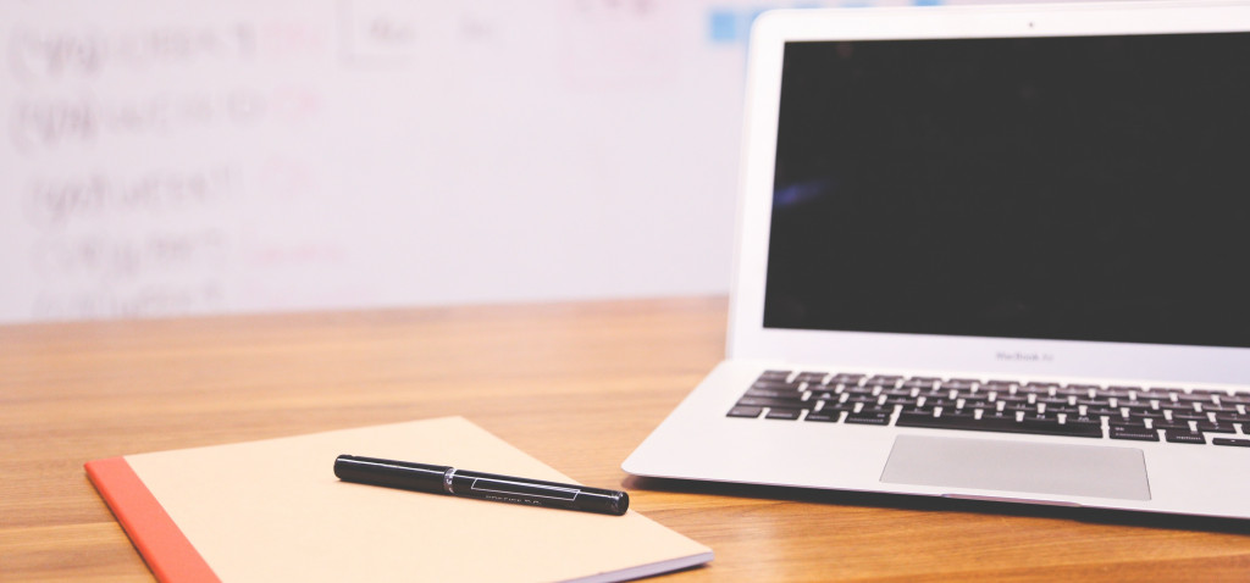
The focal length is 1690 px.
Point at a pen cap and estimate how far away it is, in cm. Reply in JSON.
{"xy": [392, 473], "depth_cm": 69.7}
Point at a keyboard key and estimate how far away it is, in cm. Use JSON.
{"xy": [774, 403], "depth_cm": 79.6}
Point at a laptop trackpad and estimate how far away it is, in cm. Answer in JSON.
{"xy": [1019, 466], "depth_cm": 69.9}
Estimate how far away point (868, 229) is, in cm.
88.3
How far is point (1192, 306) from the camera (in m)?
0.83
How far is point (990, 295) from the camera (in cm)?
86.2
